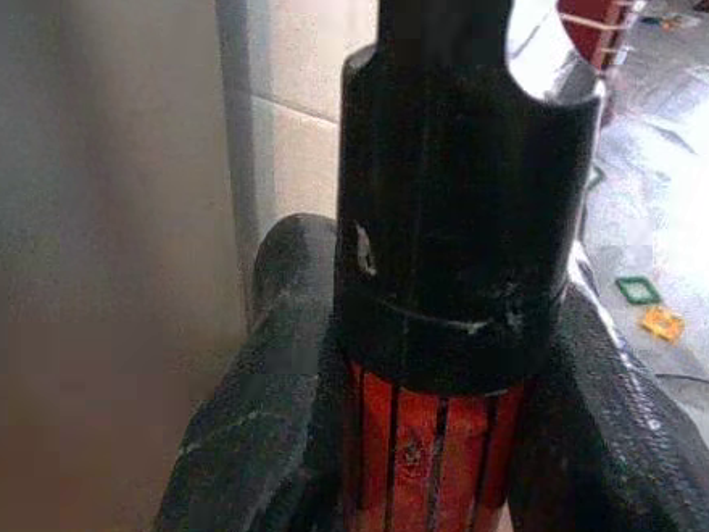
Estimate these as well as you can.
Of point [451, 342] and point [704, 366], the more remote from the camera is point [704, 366].
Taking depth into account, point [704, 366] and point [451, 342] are 117 cm apart.
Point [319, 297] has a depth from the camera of 8 cm.
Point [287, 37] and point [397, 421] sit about 62 cm from each other.
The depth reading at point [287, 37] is 64 cm.
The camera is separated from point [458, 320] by 6 cm.
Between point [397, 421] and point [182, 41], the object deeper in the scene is point [182, 41].
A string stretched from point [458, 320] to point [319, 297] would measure 2 cm.
